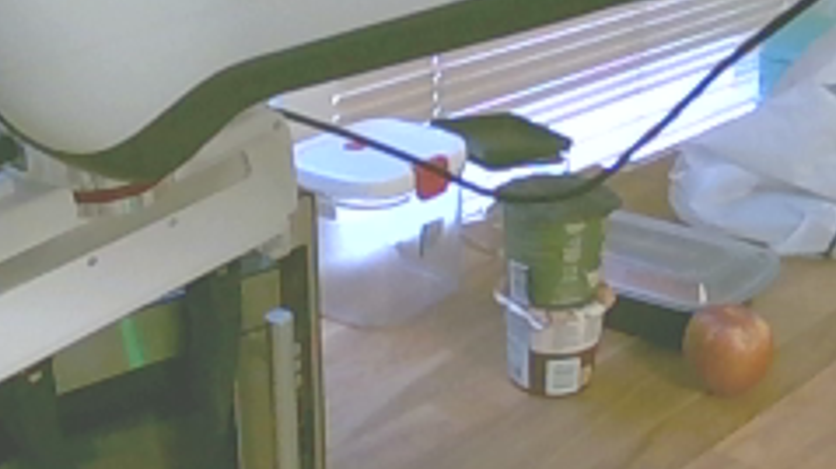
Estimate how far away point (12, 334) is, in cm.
57.4
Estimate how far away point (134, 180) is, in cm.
44.1
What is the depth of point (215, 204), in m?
0.637
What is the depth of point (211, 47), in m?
0.399
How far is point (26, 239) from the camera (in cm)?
56.3
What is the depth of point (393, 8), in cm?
37.9
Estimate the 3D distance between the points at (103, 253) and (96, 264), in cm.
0.5
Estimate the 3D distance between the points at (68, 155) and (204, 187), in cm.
20.0
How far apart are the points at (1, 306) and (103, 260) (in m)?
0.051
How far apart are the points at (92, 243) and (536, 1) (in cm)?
28.6
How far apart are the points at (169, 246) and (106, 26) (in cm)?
23.1
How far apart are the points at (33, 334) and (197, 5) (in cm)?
23.3
